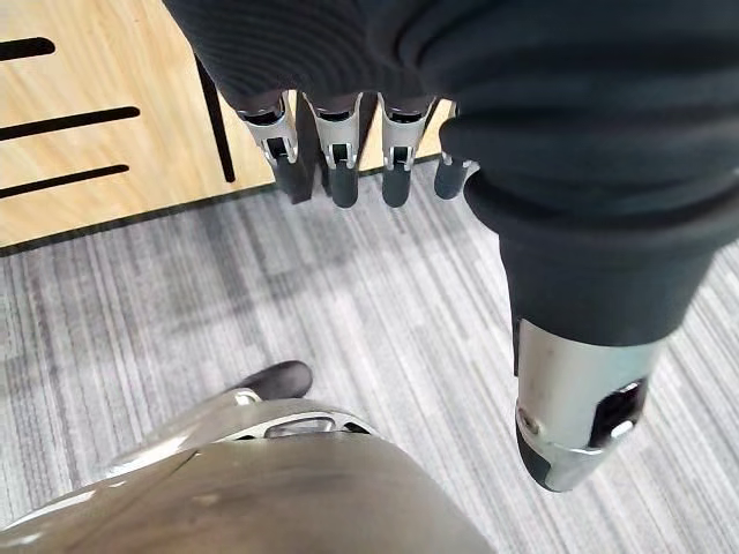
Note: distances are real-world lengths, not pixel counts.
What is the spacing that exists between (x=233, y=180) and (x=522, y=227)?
0.559 metres

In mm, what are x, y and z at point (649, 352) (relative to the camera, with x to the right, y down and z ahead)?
(55, 13, 71)

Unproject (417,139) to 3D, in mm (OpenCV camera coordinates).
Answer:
(16, -62, 145)

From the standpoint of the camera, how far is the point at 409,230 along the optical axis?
0.699 meters

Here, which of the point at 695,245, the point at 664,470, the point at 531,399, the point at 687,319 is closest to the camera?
the point at 695,245

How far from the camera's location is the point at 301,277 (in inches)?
24.35

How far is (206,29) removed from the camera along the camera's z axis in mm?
73

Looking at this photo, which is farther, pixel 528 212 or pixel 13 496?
pixel 13 496

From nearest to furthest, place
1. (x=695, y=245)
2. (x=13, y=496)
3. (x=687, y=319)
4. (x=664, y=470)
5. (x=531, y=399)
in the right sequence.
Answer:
(x=695, y=245) → (x=531, y=399) → (x=13, y=496) → (x=664, y=470) → (x=687, y=319)

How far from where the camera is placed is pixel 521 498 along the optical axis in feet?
1.859

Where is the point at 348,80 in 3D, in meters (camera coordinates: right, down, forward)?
(-0.007, -0.050, 0.084)

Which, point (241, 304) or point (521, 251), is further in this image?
point (241, 304)

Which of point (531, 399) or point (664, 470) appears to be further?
point (664, 470)

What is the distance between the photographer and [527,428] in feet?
0.313

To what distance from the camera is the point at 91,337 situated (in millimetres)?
524

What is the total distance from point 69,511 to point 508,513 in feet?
1.989

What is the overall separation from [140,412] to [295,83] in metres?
0.576

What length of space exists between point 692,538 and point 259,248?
91.5cm

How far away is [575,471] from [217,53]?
0.137 metres

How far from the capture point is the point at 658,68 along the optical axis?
0.042 meters

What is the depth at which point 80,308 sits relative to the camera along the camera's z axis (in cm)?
53.4

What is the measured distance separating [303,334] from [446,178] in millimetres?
472

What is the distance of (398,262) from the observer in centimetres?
66.8
